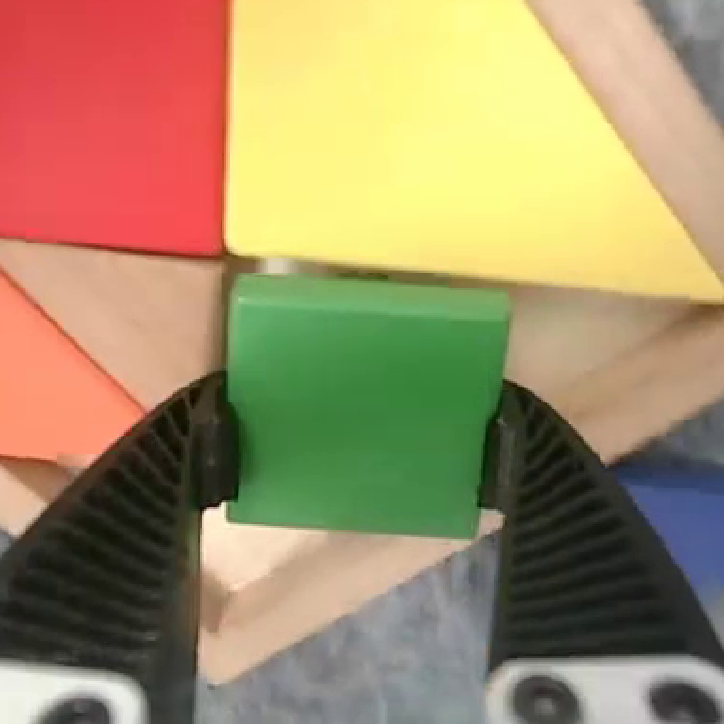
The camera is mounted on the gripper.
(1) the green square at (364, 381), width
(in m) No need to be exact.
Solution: It measures about 0.03 metres.
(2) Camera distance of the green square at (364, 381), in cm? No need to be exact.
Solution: Looks like 11 centimetres.
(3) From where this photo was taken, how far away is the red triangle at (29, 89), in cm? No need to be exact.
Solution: I'd estimate 11 centimetres.
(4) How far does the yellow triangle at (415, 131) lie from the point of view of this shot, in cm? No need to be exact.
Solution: Depth: 11 centimetres.
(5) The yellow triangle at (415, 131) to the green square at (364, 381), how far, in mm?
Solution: I'd say 33 millimetres.
